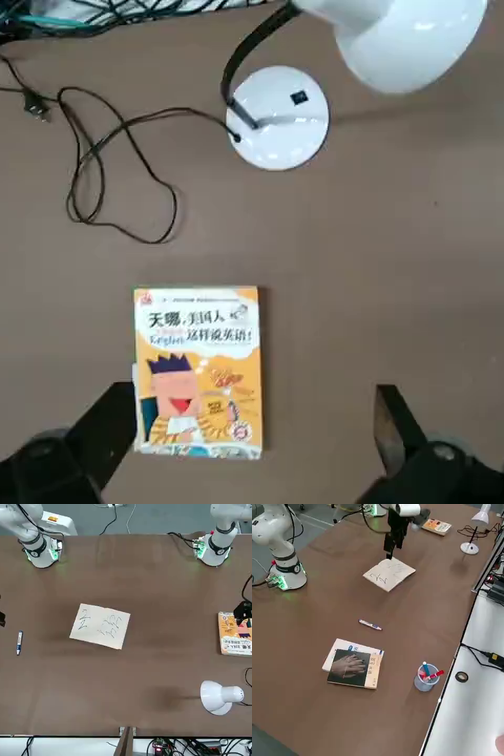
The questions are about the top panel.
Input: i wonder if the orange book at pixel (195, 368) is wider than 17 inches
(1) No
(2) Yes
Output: (1)
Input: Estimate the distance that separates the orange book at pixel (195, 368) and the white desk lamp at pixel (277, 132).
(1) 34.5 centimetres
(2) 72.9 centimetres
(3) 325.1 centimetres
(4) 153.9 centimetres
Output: (1)
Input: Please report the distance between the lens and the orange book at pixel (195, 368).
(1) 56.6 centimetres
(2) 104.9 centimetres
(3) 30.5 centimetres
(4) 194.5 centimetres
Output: (1)
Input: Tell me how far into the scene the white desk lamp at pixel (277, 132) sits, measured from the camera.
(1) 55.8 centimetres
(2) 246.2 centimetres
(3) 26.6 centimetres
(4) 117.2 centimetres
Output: (1)
